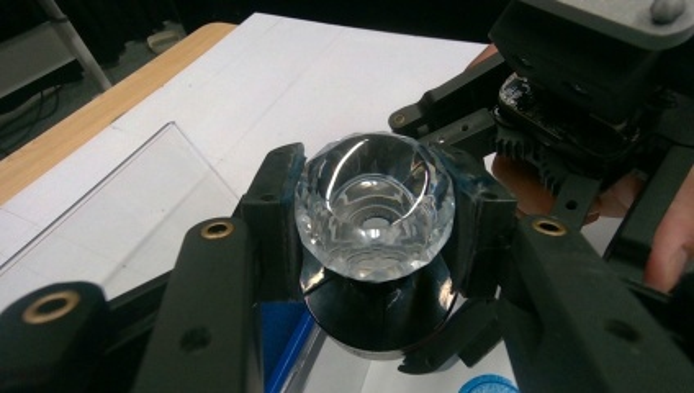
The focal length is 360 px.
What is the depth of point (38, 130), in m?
1.480
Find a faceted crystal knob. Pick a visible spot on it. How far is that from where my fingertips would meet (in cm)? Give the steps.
Where the fingertips would meet: at (363, 181), depth ~ 10.8 cm
Faceted crystal knob: at (374, 205), depth ~ 9.4 cm
Ahead = object depth - fingertip depth = 9.4 - 10.8 = -1.4 cm
Right of the fingertips ~ 0.2 cm
Down from the fingertips ~ 0.7 cm
Straight-line distance = sqrt(ahead**2 + right**2 + down**2) = sqrt((-1.4)**2 + 0.2**2 + 0.7**2) = 1.6 cm
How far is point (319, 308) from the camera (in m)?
0.106
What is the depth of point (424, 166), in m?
0.094
